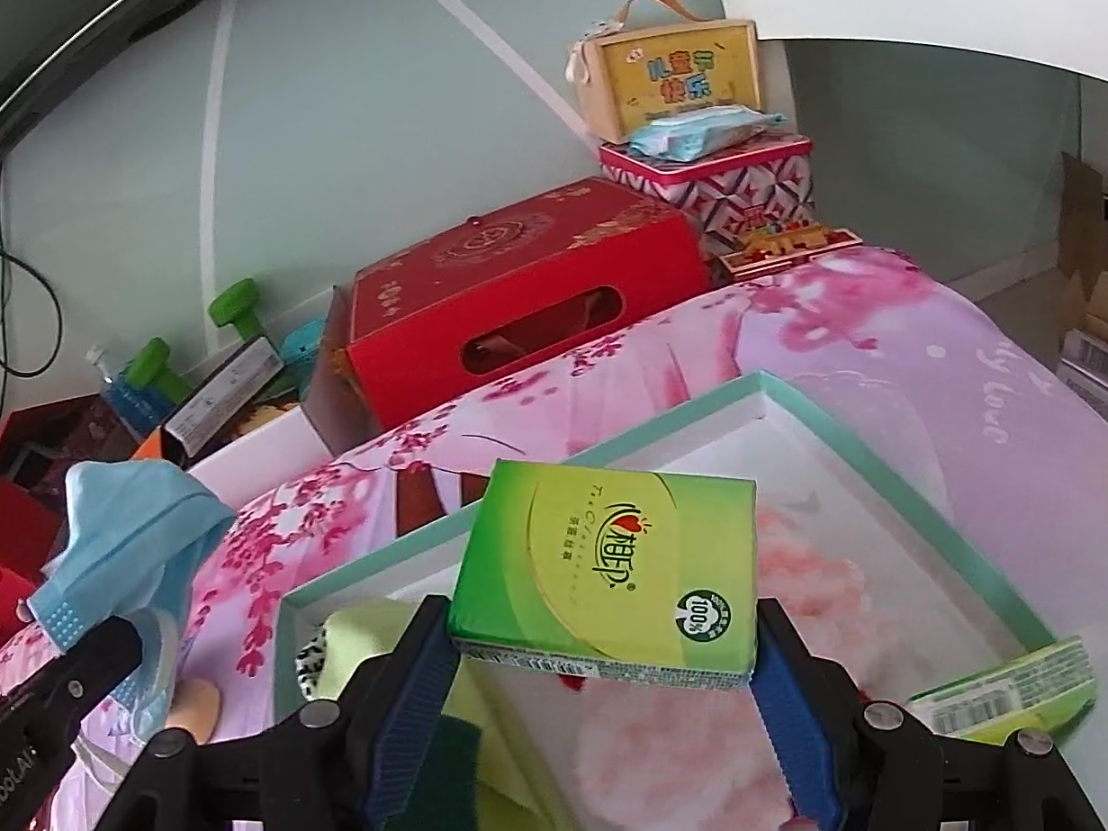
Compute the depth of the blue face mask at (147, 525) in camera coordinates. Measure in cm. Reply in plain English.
The z-distance from the camera to the blue face mask at (147, 525) is 12.6 cm.
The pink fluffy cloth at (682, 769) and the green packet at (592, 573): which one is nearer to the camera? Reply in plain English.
Comparing the pink fluffy cloth at (682, 769) and the green packet at (592, 573), the smaller distance from the camera belongs to the green packet.
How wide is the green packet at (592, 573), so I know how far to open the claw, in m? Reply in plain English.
The real width of the green packet at (592, 573) is roughly 0.062 m.
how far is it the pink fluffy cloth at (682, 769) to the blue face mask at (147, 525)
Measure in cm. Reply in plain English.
The 3D distance between the pink fluffy cloth at (682, 769) and the blue face mask at (147, 525) comes to 17.6 cm.
